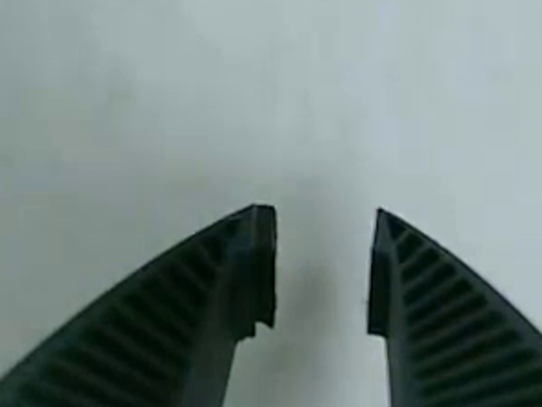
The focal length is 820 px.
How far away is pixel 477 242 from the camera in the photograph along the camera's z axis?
0.452 feet

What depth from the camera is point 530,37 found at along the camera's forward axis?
0.14 metres

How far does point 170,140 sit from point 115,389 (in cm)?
5.7

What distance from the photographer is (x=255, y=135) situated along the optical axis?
141 millimetres

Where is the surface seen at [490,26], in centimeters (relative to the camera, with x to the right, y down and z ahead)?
(3.8, -3.1, 13.7)

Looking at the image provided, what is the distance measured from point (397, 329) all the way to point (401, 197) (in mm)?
38

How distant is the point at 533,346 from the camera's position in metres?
0.10

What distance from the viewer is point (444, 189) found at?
0.14 metres

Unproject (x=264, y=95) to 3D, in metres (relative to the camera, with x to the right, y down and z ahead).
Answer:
(-0.001, -0.019, 0.141)

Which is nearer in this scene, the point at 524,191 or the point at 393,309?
the point at 393,309

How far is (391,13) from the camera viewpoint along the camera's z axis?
139 mm

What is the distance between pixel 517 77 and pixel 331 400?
6.3 cm

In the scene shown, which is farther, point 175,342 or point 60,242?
point 60,242

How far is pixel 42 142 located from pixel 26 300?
0.03 meters

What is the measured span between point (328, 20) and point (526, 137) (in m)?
0.04

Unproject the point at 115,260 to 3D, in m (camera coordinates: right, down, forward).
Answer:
(-0.026, 0.009, 0.143)

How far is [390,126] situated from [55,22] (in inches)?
2.41

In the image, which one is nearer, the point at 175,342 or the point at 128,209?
the point at 175,342

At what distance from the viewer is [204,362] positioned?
105mm

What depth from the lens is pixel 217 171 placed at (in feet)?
0.47

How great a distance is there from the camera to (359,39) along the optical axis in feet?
0.46
